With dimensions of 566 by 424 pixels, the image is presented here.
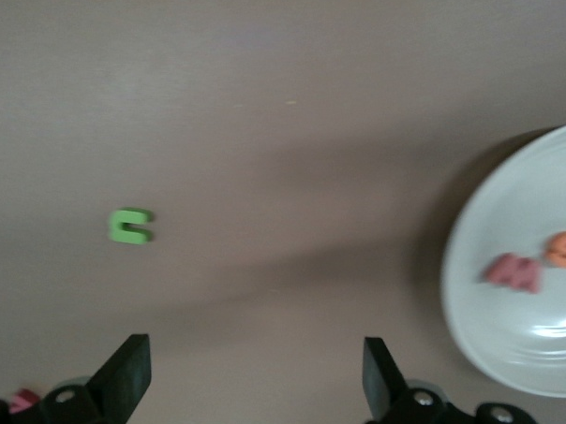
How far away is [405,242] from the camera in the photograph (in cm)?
25.3

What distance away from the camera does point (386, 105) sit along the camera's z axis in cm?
23.0

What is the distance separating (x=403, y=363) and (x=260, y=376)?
11.2cm

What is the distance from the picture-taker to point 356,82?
0.23 m

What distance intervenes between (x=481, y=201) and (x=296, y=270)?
0.13 m

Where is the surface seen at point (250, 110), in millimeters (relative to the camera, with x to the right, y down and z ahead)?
(-21, -65, 232)

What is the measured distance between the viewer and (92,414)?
0.323 ft

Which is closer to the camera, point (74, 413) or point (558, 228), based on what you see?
point (74, 413)

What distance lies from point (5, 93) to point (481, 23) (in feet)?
0.98

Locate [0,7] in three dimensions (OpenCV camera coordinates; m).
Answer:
(-0.170, -0.124, 0.218)

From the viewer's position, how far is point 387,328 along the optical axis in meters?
0.27

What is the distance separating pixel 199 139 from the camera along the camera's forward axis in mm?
236

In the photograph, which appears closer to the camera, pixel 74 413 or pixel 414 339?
pixel 74 413

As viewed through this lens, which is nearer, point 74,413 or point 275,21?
point 74,413

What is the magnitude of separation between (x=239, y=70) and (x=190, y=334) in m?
0.19

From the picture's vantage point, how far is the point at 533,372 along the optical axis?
0.26 meters

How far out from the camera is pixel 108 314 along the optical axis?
271 mm

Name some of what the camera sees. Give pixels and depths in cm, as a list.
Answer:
- beige plate (487, 333): 25.9 cm
